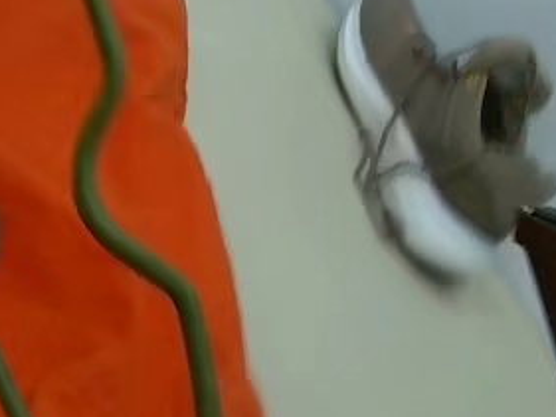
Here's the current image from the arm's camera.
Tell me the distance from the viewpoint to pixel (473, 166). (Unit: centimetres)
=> about 55.1cm
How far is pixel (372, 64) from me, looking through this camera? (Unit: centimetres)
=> about 61.2cm
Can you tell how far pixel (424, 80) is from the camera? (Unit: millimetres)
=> about 589mm
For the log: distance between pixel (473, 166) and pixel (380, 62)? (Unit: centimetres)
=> about 11.5cm
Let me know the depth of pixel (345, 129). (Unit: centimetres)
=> about 64.4cm
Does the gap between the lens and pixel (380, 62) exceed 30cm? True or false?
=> true
